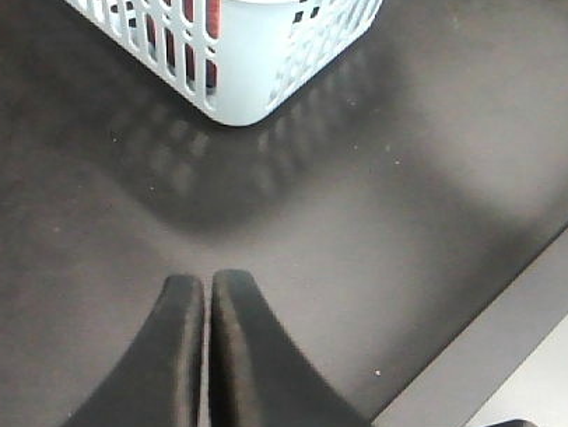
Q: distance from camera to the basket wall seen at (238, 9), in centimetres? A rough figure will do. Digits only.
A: 31
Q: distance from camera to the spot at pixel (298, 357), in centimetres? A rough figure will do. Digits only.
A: 9
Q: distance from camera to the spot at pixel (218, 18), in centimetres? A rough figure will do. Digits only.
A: 34
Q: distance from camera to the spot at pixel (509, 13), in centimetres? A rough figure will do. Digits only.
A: 51
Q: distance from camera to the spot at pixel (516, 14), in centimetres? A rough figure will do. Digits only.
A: 51
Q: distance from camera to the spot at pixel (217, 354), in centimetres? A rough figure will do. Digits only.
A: 10
